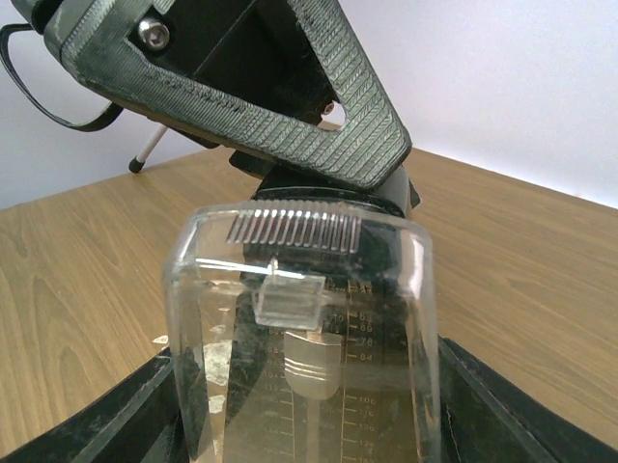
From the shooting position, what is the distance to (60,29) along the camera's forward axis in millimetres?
90

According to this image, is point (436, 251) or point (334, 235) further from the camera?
point (436, 251)

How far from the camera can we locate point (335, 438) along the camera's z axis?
0.073 m

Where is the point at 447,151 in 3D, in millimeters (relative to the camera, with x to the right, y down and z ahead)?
(233, -138, 642)

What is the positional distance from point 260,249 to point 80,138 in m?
0.634

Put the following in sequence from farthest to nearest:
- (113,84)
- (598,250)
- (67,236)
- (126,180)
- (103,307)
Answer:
1. (126,180)
2. (67,236)
3. (598,250)
4. (103,307)
5. (113,84)

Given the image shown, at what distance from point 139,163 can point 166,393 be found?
0.600 metres

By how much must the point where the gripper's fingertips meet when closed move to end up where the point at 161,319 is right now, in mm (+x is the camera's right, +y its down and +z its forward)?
(-130, 43, 233)

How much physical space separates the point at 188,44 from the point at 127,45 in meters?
0.016

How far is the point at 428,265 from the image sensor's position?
6.6cm

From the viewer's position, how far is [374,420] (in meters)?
0.071

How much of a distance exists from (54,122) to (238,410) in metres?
0.626

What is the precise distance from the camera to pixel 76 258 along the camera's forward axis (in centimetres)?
40.9

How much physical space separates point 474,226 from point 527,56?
9.81 inches

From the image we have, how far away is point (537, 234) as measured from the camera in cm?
42.0

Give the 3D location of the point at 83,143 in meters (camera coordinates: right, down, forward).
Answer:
(-0.352, -0.139, 0.580)

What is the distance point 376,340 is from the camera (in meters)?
0.066

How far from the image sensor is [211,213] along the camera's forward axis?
0.070 m

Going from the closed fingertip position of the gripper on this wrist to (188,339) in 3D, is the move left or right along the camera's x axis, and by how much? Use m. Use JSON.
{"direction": "left", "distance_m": 0.023}

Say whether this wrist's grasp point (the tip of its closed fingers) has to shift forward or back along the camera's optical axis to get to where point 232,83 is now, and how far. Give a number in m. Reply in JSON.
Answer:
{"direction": "forward", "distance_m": 0.021}

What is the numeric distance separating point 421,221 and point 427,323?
404mm

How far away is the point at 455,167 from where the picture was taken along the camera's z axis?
580 mm

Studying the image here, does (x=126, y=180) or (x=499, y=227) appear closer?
(x=499, y=227)

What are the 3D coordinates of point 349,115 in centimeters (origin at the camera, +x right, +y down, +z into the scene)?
(0.9, -2.6, 8.5)

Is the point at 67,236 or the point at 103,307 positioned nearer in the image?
the point at 103,307

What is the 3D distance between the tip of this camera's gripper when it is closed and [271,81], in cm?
9.5

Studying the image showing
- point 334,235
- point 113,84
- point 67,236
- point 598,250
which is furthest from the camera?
point 67,236
